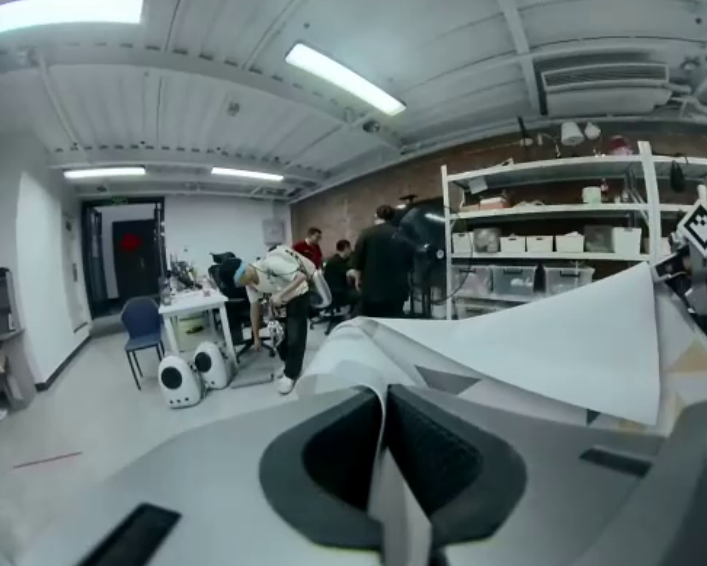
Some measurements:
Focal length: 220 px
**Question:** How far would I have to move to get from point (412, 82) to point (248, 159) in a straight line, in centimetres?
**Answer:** 247.2 cm

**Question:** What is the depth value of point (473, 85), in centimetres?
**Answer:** 142.8 cm

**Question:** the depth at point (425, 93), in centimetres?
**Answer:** 166.7 cm

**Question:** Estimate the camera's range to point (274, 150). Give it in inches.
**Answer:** 106.3 in

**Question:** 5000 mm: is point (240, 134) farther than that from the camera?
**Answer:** no

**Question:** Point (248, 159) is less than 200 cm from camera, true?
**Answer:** no

